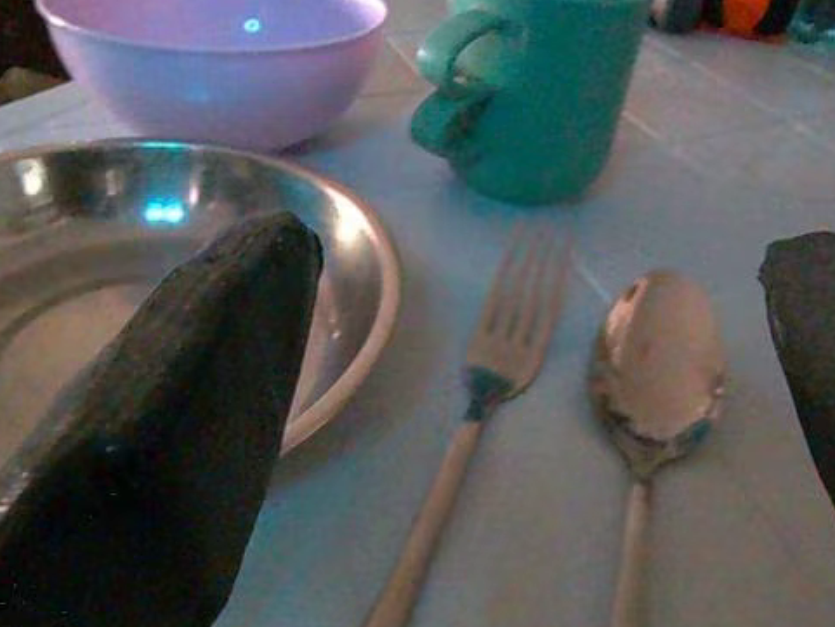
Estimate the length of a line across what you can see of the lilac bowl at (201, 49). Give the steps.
Real span ≈ 11.7 cm
Opposite edges: (49, 29), (369, 72)
Span in pixels = √((369 − 49)² + (72 − 29)²) = 323 px
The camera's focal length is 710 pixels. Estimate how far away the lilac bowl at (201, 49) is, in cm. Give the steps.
Depth = focal length × real span / span in pixels = 710 × 11.7 / 323 = 25.7 cm
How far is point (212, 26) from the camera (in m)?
0.342
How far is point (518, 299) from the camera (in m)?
0.238
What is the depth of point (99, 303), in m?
0.217
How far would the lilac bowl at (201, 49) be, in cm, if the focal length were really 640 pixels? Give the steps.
Depth = focal length × real span / span in pixels = 640 × 11.7 / 323 = 23.2 cm
